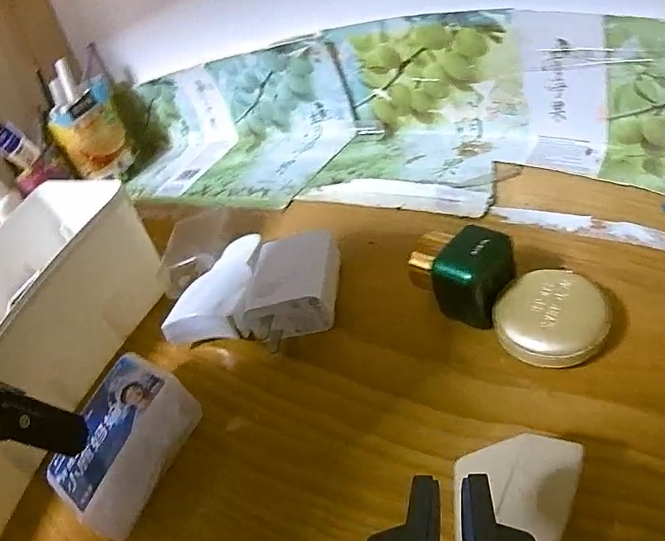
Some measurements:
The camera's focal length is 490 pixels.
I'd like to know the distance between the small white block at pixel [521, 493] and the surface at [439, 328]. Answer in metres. 0.104 metres
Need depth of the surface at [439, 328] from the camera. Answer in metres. 0.233 metres
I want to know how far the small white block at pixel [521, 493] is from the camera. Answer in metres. 0.139 metres
